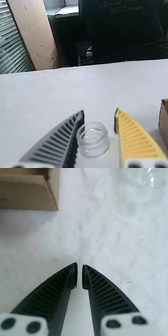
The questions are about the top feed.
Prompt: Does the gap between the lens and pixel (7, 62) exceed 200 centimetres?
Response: no

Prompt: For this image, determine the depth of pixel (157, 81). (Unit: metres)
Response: about 0.320 metres

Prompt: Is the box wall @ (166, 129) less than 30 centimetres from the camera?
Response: yes

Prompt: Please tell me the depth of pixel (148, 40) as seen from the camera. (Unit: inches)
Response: about 23.5 inches

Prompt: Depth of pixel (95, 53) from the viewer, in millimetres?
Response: about 640 millimetres

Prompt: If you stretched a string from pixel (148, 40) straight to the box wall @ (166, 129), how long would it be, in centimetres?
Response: about 48.9 centimetres

